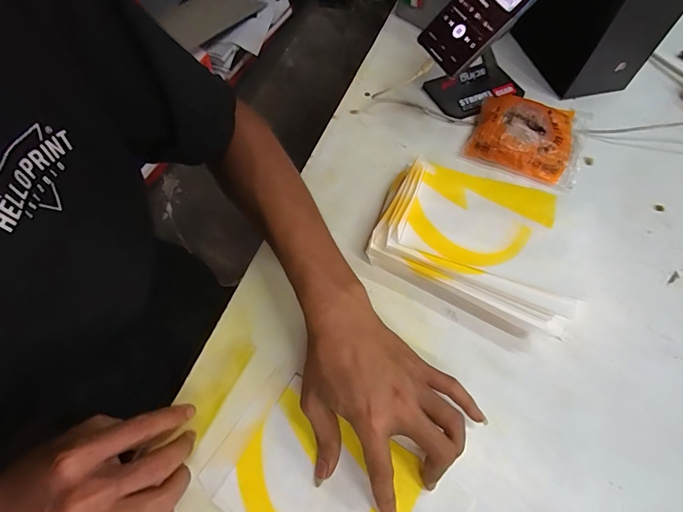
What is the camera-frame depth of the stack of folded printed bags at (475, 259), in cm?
40.3
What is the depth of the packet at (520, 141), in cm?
47.9
